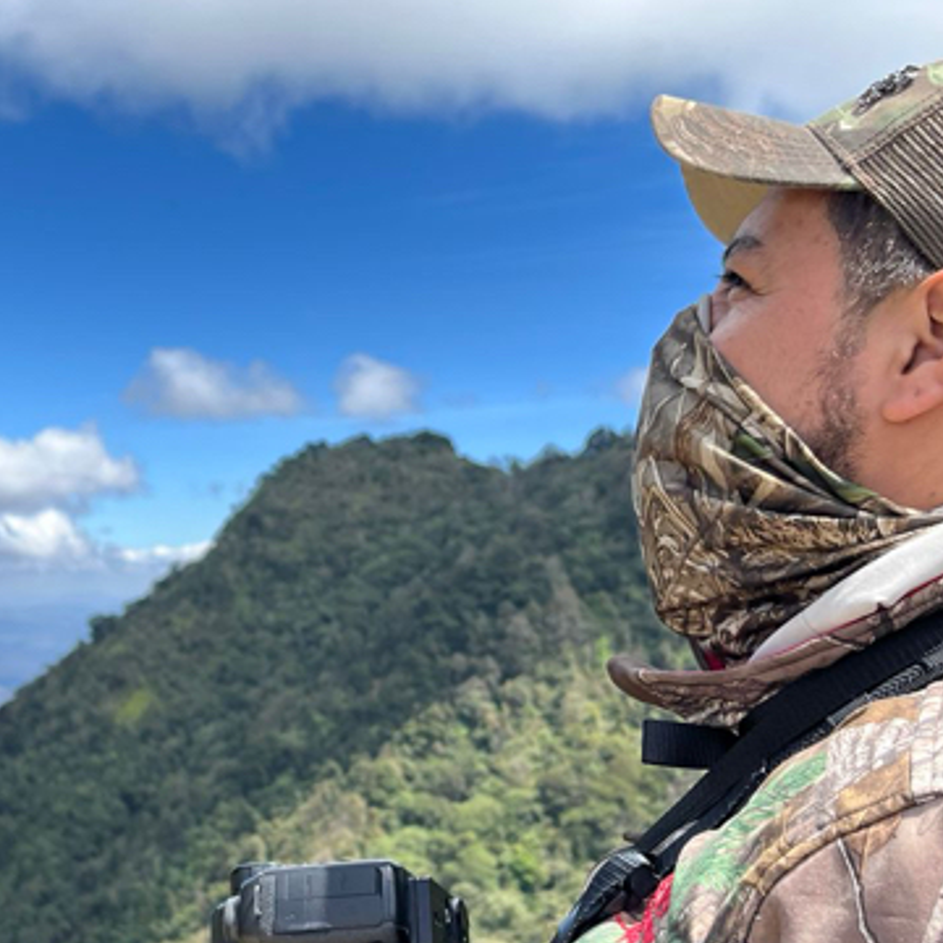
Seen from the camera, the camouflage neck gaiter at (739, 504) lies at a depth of 1.22 m.
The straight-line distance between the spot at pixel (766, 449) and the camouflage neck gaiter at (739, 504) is 0.03 m.
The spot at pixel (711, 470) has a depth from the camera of 1.24 m.
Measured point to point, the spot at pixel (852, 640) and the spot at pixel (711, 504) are 0.14 m apart.
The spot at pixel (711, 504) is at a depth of 1.23 m.
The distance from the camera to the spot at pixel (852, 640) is 1.13 m.
